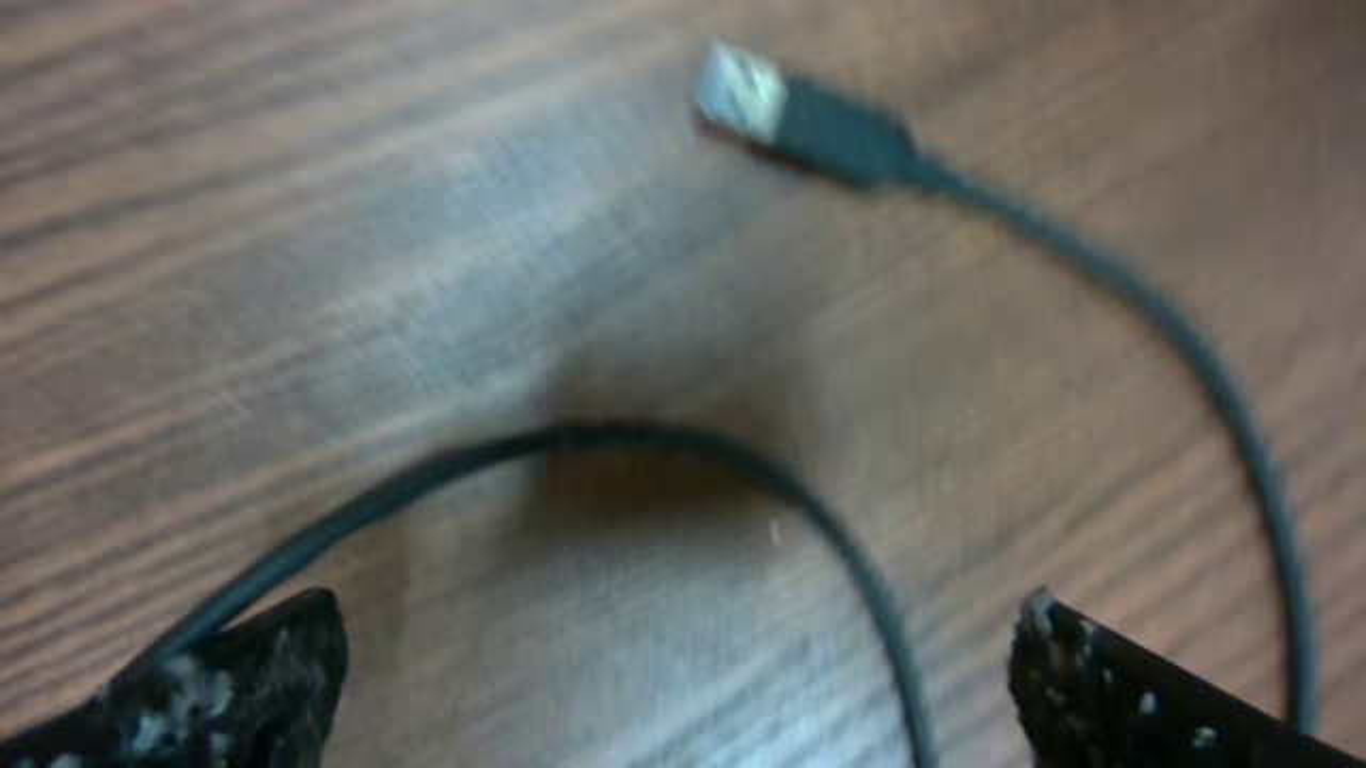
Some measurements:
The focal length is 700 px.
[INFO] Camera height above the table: 13 centimetres
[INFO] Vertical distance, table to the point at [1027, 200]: 0 centimetres
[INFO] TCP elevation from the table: 4 centimetres
